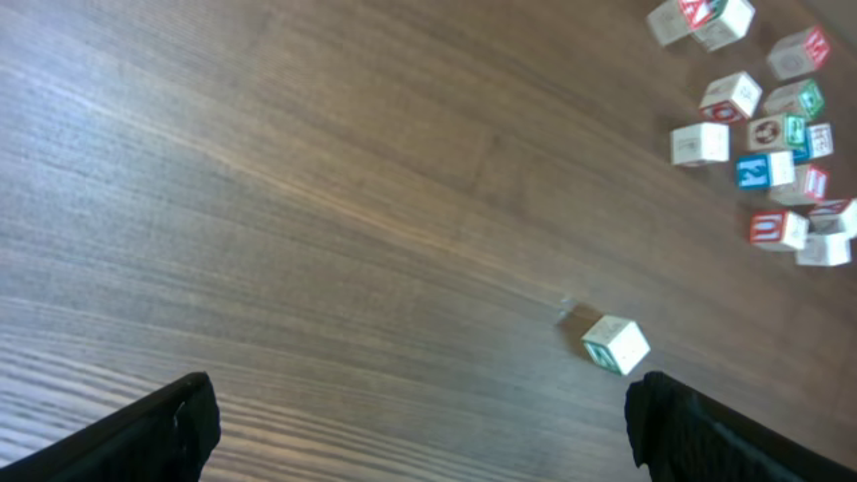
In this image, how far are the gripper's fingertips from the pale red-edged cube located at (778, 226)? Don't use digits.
Four hundred thirty-five millimetres

